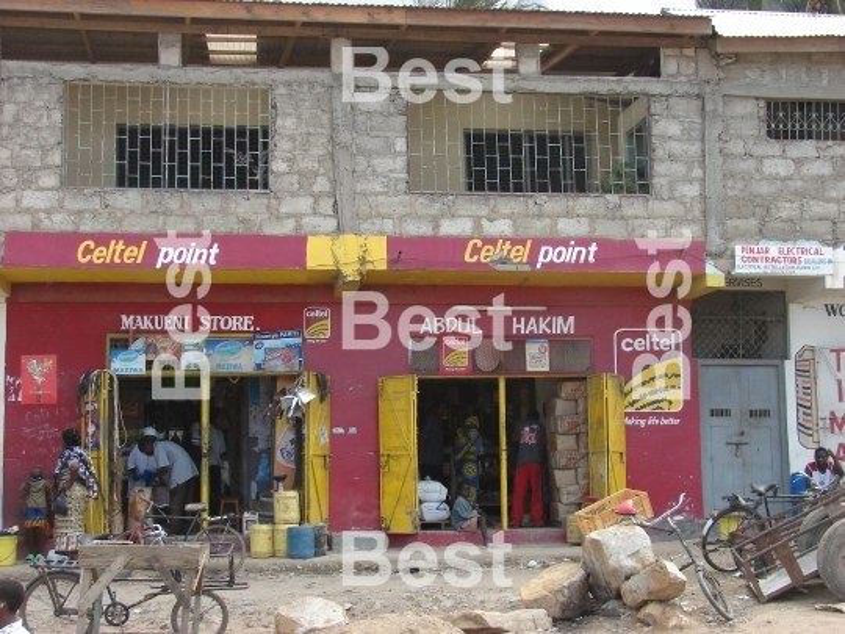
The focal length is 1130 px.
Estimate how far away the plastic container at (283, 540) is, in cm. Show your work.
Edges: (284, 524), (284, 557)
True size ≈ 38.5 cm
Apparent size = 557 - 524 = 33 px
Distance = focal length · true size / apparent size = 1130 · 38.5 / 33 = 1318.3 cm
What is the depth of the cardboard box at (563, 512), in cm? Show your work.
Edges: (550, 507), (580, 508)
True size ≈ 37.0 cm
Apparent size = √((580 - 550)² + (508 - 507)²) = 30 px
Distance = focal length · true size / apparent size = 1130 · 37.0 / 30 = 1393.7 cm
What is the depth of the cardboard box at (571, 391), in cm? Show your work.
Edges: (556, 390), (586, 389)
True size ≈ 37.1 cm
Apparent size = √((586 - 556)² + (390 - 389)²) = 30 px
Distance = focal length · true size / apparent size = 1130 · 37.1 / 30 = 1397.4 cm
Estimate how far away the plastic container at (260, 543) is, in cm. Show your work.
Edges: (261, 523), (261, 558)
True size ≈ 39.8 cm
Apparent size = 558 - 523 = 35 px
Distance = focal length · true size / apparent size = 1130 · 39.8 / 35 = 1285.0 cm
